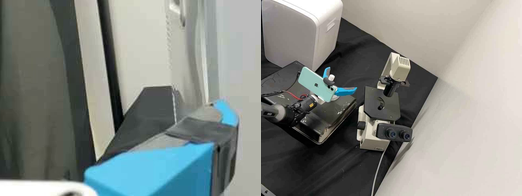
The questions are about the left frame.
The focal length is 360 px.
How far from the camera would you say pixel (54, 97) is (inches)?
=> 30.1 in
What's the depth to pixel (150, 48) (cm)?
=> 73.2 cm
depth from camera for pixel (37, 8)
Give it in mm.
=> 712 mm
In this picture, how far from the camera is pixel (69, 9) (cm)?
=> 72.2 cm
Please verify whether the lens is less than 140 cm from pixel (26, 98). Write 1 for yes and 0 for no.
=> 1
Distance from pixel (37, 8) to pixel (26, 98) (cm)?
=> 18.3 cm
